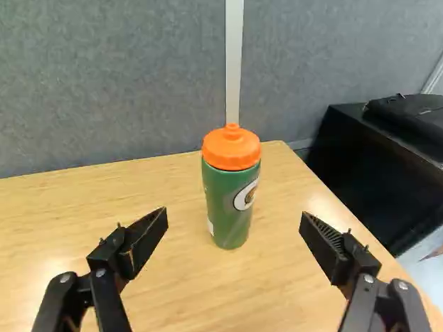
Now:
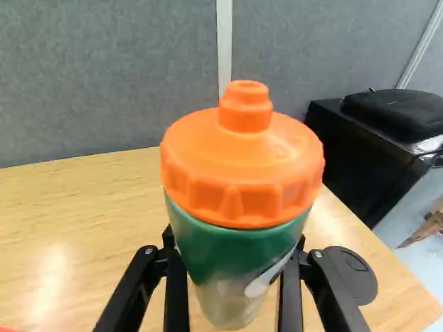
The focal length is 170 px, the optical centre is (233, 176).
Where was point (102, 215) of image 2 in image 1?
[87, 245]
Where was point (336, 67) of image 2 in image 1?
[359, 68]
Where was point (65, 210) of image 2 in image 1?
[47, 237]
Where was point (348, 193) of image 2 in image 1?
[368, 212]
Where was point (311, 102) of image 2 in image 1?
[329, 106]
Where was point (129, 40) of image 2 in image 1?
[121, 37]
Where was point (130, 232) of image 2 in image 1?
hidden
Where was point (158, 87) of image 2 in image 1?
[157, 91]
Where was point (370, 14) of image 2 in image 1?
[400, 9]
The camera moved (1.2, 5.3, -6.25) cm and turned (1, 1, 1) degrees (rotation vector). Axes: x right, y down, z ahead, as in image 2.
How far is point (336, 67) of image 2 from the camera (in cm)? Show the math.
In image 1: (359, 68)
Lens distortion: small
Corrected for the turn = (359, 68) rotated by (-1, -1, -1) degrees = (351, 71)
Parallax in x = 351 - 336 = 15 px
Pixels from centre = 351 - 233 = 118 px
Depth = (focal length * move right - pixels from centre * move ahead) / parallax = (170 * 1.2 - 118 * (-6.25)) / 15 = (204 - (-737.5)) / 15 = 941.5 / 15 = 62.8 cm
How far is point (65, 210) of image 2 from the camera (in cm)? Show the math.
In image 1: (47, 237)
Lens distortion: too large to triangulate
Depth: about 36.6 cm
